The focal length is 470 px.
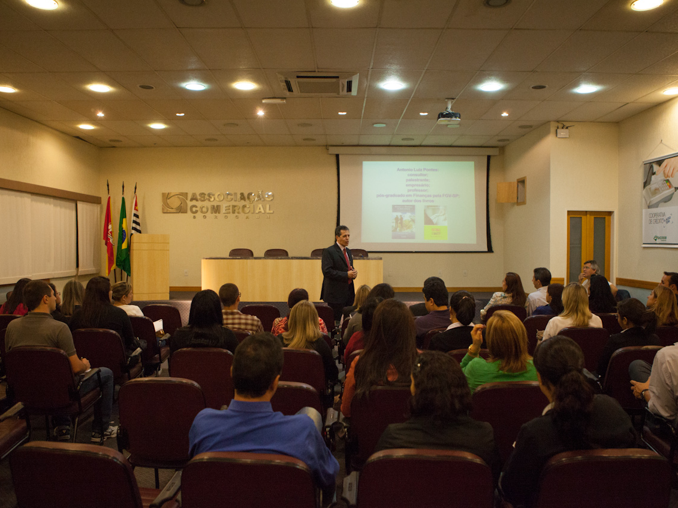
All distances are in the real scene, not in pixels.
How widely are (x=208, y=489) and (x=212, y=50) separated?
17.8ft

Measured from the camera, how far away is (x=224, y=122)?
9236 millimetres

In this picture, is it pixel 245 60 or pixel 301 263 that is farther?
pixel 301 263

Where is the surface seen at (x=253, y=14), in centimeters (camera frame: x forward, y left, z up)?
(477, 85, 240)

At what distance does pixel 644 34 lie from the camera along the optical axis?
514 cm

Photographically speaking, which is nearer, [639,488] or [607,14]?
[639,488]

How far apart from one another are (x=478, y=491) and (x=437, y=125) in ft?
28.8

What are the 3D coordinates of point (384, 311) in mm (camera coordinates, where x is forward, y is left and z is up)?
(2412, -233, -294)

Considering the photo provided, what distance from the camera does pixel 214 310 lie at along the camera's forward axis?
3046 millimetres

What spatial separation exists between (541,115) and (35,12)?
772 centimetres

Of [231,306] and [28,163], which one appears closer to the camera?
[231,306]

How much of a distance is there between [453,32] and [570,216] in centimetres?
544

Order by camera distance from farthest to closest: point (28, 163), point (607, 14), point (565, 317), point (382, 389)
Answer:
point (28, 163)
point (607, 14)
point (565, 317)
point (382, 389)

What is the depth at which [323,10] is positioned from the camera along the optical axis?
4.67m

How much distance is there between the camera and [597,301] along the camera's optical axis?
4932mm

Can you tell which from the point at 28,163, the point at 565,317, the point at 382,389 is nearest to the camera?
the point at 382,389

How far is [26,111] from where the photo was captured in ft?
27.9

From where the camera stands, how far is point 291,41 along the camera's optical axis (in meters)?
5.43

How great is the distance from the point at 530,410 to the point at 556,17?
4272 mm

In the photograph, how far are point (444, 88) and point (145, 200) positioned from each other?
7.96 m

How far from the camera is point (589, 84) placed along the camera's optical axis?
6831 millimetres

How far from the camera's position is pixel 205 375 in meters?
2.80

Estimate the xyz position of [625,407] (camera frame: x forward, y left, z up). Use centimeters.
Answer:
(299, -182, -97)
